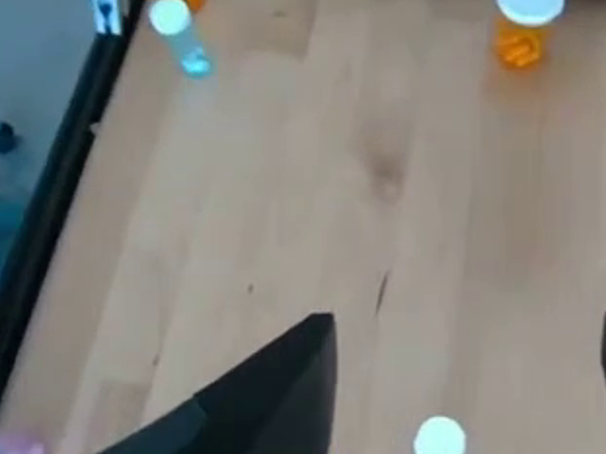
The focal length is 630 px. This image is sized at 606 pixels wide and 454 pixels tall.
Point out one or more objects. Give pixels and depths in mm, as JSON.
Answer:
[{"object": "white-capped bottle", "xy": [441, 443], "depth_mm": 323}]

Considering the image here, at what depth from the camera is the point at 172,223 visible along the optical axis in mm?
474

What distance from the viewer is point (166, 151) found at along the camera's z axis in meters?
0.50

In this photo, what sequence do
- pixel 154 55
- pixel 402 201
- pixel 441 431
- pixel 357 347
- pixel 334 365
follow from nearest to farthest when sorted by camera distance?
pixel 334 365
pixel 441 431
pixel 357 347
pixel 402 201
pixel 154 55

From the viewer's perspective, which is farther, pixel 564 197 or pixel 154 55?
pixel 154 55

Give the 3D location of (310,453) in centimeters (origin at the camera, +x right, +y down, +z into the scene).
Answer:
(0.1, 3.0, 8.4)

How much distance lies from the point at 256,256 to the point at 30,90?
1.30 metres

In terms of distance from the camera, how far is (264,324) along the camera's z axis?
43.2 centimetres

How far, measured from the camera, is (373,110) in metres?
0.47

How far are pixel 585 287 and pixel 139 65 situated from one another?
0.38m

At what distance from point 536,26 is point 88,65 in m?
0.35

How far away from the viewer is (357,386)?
404mm

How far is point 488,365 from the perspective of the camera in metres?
0.39

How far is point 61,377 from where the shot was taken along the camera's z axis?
44.9 centimetres

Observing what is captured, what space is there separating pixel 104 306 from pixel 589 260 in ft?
1.09

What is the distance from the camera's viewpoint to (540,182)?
0.43 meters

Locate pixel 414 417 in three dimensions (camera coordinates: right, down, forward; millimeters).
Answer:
(71, 120, 390)

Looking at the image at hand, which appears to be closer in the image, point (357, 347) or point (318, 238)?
point (357, 347)
